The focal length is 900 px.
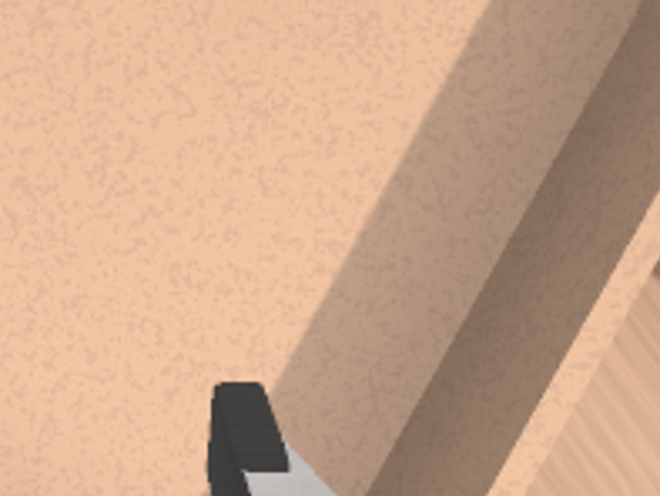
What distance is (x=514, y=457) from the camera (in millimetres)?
213

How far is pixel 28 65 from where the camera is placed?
0.200 metres

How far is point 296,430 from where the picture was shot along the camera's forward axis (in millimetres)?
238

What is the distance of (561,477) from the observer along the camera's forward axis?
26.9 centimetres
